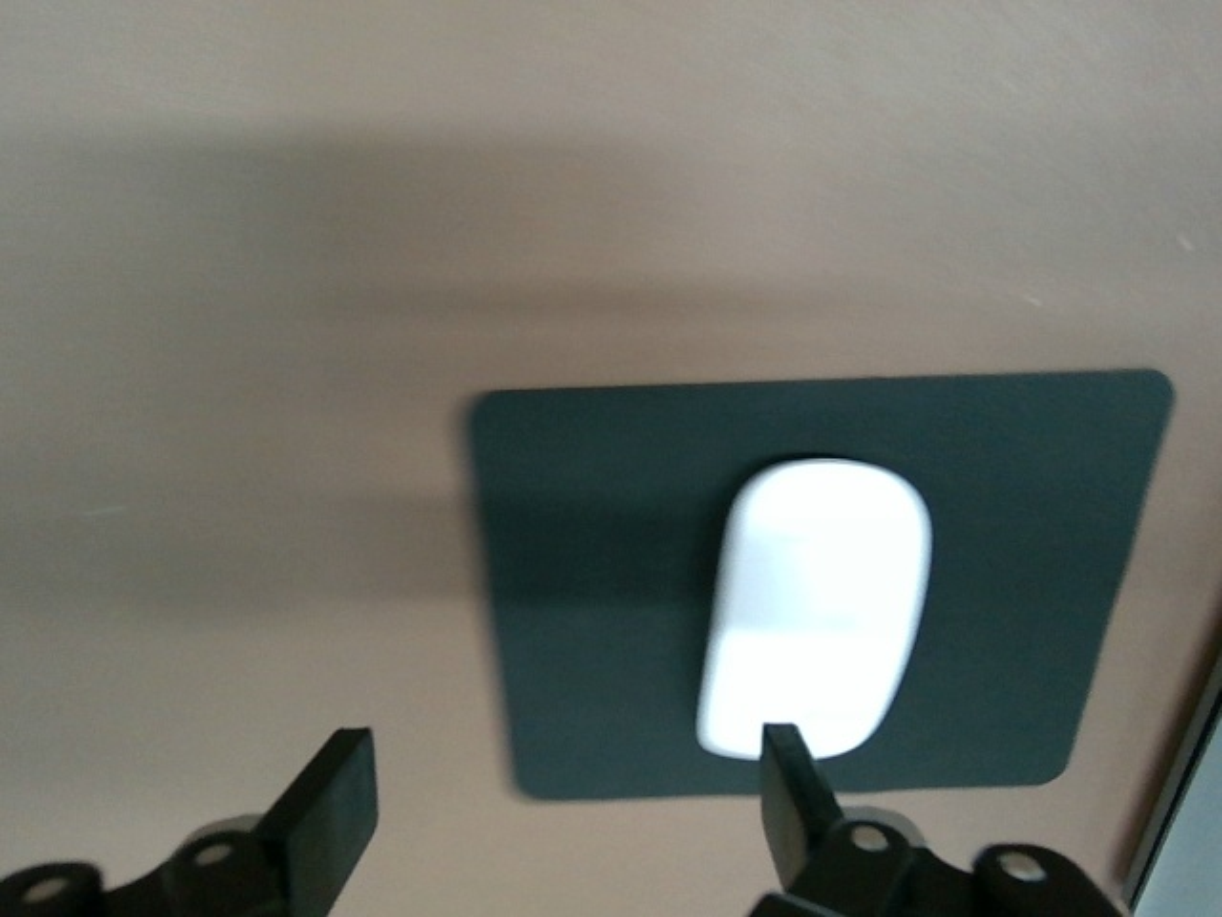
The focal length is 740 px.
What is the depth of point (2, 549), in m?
0.233
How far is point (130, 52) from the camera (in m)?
0.174
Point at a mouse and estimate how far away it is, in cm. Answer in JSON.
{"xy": [816, 606], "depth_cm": 23.4}
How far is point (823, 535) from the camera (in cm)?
22.3
